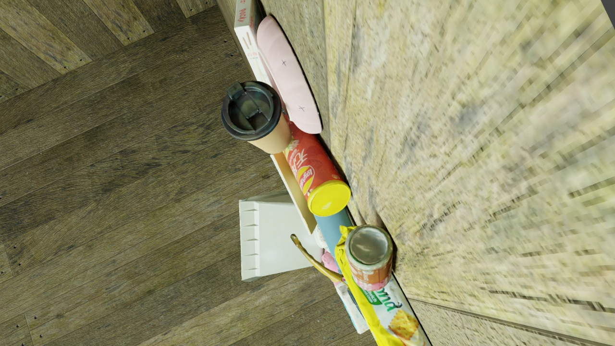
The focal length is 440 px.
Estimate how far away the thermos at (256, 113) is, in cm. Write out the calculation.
Edges: (263, 82), (263, 151)
Real size across the view ≈ 10.8 cm
Size in the image = 151 - 82 = 69 px
Distance = focal length · real size / size in the image = 440 · 10.8 / 69 = 68.9 cm
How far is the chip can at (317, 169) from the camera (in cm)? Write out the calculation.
Edges: (288, 122), (343, 209)
Real size across the view ≈ 17.7 cm
Size in the image = √((343 - 288)² + (209 - 122)²) = 103 px
Distance = focal length · real size / size in the image = 440 · 17.7 / 103 = 75.6 cm
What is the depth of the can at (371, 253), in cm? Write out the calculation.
Edges: (368, 224), (368, 291)
Real size across the view ≈ 8.8 cm
Size in the image = 291 - 224 = 67 px
Distance = focal length · real size / size in the image = 440 · 8.8 / 67 = 57.8 cm
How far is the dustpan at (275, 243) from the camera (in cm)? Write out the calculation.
Edges: (279, 192), (279, 273)
Real size across the view ≈ 20.8 cm
Size in the image = 273 - 192 = 81 px
Distance = focal length · real size / size in the image = 440 · 20.8 / 81 = 113.0 cm
